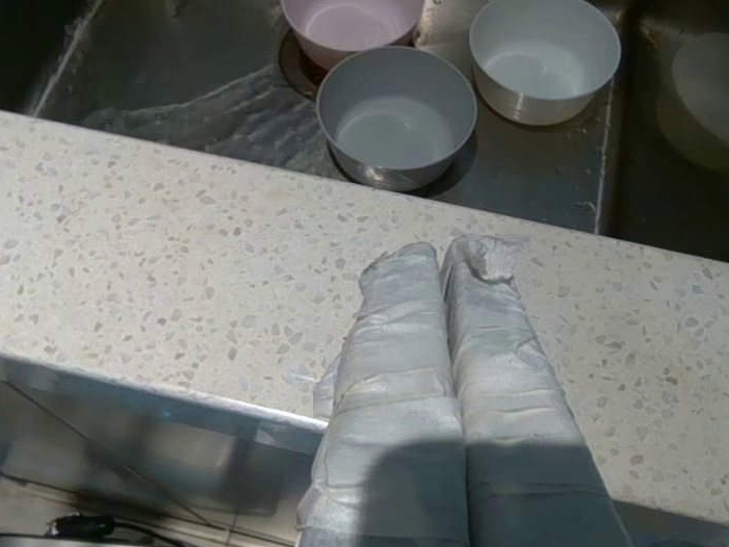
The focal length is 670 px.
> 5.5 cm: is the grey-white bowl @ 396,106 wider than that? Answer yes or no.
Yes
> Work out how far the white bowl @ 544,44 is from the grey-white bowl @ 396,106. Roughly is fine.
About 15 cm
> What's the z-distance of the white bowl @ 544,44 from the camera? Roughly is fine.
About 57 cm
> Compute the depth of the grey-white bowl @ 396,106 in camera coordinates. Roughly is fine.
About 54 cm
